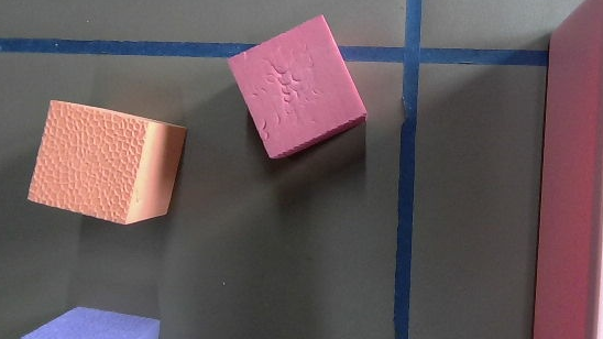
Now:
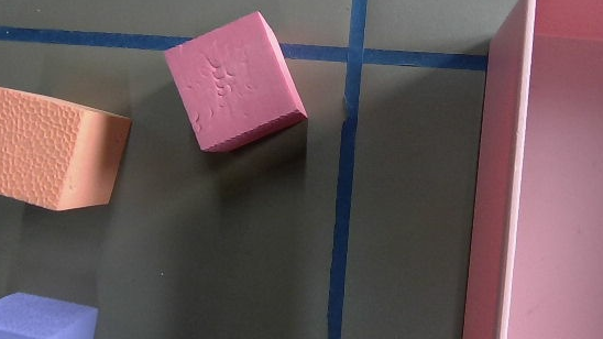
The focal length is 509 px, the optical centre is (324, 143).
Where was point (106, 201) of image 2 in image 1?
[165, 212]
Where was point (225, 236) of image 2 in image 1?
[286, 242]
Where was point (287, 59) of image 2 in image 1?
[345, 62]
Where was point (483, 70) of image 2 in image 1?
[544, 66]
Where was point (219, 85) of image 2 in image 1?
[285, 91]
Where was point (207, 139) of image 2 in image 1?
[275, 146]
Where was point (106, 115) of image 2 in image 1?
[165, 125]
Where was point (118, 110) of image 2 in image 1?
[173, 120]
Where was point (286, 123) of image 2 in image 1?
[347, 127]
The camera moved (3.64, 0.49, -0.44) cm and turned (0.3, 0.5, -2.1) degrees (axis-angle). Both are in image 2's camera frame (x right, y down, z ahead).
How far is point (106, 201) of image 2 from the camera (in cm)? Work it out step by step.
Match in image 1: (165, 212)
Lens distortion: small
With the camera's turn undone = (165, 212) rotated by (-0.3, -0.5, 2.1) degrees = (158, 209)
Parallax in x = 158 - 106 = 52 px
Pixels from centre = 158 - 324 = -166 px
Depth = (focal length * move right - pixels from centre * move ahead) / parallax = (509 * 3.64 - (-166) * (-0.44)) / 52 = (1852.76 - 73.04) / 52 = 1779.72 / 52 = 34.2 cm
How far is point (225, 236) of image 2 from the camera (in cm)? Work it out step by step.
Match in image 1: (286, 242)
Lens distortion: small
With the camera's turn undone = (286, 242) rotated by (-0.3, -0.5, 2.1) degrees = (278, 243)
Parallax in x = 278 - 225 = 53 px
Pixels from centre = 278 - 324 = -46 px
Depth = (focal length * move right - pixels from centre * move ahead) / parallax = (509 * 3.64 - (-46) * (-0.44)) / 53 = (1852.76 - 20.24) / 53 = 1832.52 / 53 = 34.6 cm
